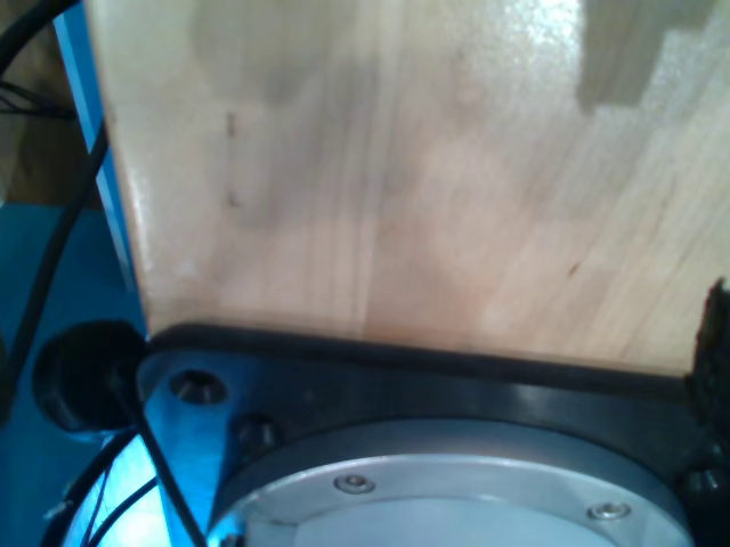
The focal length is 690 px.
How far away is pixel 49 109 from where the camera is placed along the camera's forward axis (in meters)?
1.13

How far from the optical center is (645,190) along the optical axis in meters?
0.11

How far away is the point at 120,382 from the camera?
0.483ft

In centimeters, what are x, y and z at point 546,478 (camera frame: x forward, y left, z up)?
(13.9, -3.7, -4.0)

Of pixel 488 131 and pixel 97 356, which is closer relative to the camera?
pixel 488 131

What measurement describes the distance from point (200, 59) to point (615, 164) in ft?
0.20

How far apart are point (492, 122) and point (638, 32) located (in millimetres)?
22

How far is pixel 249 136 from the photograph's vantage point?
0.347ft

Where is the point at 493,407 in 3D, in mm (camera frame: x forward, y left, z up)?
(138, -26, -26)

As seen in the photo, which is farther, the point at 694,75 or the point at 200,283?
the point at 200,283

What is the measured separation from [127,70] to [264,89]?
2.0 cm

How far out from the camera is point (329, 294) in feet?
0.42

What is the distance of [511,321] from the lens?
129mm

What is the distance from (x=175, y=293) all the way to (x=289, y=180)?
0.118 feet

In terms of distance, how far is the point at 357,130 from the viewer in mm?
104

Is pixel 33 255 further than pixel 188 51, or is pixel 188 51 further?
pixel 33 255

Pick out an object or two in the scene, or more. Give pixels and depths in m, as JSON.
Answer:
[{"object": "black base plate", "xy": [456, 389], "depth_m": 0.136}, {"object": "wooden tabletop", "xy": [399, 171], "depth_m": 0.108}]

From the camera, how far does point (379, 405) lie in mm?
140
